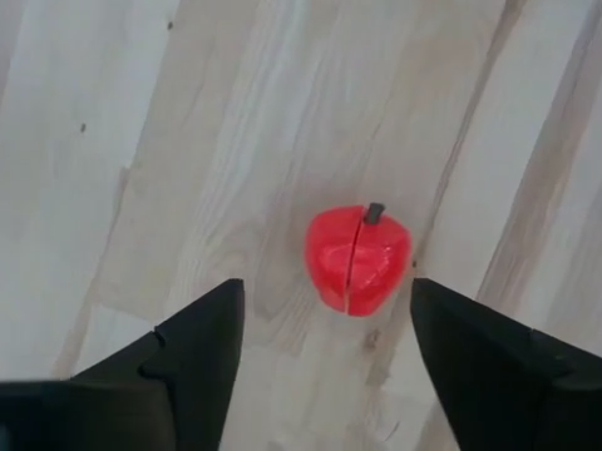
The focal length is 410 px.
Q: How far away along the pointing direction is the red fruit located at 356,239 from the gripper fingertips (cm)? A rough figure will do.
A: 10 centimeters
Q: To get my fingers lined up with the red fruit located at 356,239, which way and how far do I move sideways (cm)? A rough figure will do.
A: Right 2 centimeters
